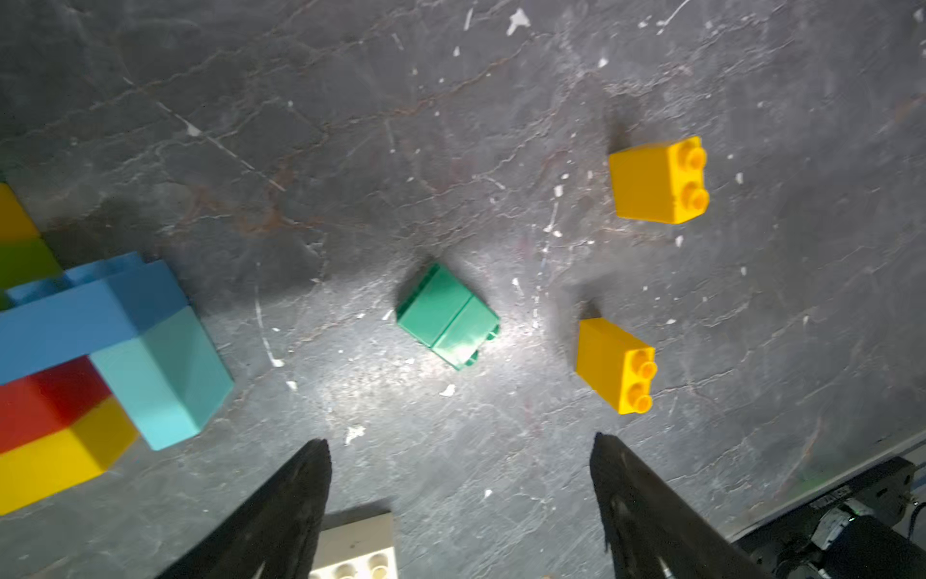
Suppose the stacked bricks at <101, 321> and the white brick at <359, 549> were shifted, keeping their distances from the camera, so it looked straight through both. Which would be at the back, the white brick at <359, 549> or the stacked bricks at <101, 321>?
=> The white brick.
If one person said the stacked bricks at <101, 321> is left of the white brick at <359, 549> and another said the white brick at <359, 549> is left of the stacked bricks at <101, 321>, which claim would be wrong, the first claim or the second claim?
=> The second claim.
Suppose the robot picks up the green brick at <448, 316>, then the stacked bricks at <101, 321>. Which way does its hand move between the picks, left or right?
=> Left.
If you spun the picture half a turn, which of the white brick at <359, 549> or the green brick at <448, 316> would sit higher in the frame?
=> The white brick.
